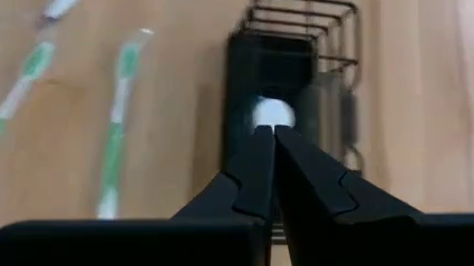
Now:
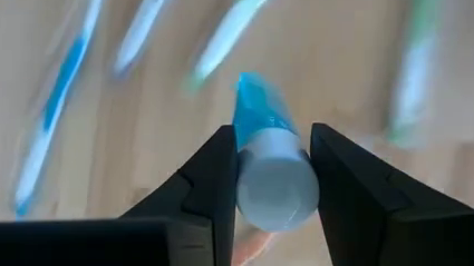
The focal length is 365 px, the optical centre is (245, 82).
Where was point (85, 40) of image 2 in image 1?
out of view
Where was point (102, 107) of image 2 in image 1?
out of view
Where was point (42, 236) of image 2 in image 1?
on the gripper
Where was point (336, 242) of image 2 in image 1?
on the gripper
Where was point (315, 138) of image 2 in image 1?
on the gripper
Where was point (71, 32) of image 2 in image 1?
out of view
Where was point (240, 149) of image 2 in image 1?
on the gripper
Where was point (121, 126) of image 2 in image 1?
out of view
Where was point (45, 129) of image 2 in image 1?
out of view
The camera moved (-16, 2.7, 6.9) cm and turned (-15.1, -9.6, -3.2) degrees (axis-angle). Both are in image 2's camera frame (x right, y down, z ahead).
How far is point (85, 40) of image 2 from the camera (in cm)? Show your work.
Match in image 1: out of view, so can't triangulate
Estimated depth ~ 22.3 cm
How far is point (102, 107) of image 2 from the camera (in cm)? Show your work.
Match in image 1: out of view, so can't triangulate
Estimated depth ~ 22.9 cm
